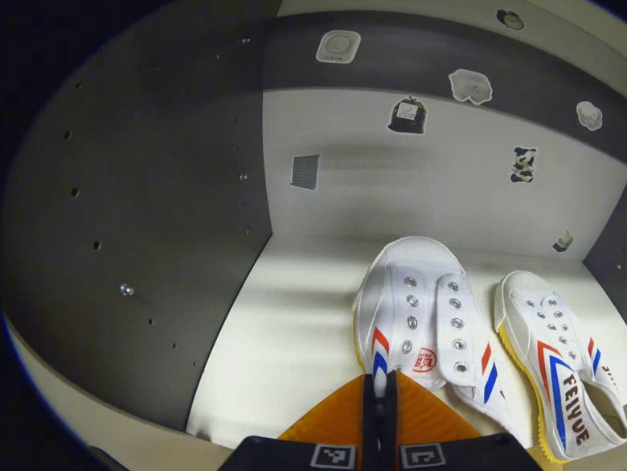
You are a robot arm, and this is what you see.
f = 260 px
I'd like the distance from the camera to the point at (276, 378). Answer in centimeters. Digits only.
16.5
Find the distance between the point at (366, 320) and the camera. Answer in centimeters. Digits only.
15.2
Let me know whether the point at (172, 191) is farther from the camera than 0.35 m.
no
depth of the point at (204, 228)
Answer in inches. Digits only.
7.6
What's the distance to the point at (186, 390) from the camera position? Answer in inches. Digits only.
5.7
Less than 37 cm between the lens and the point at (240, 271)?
yes
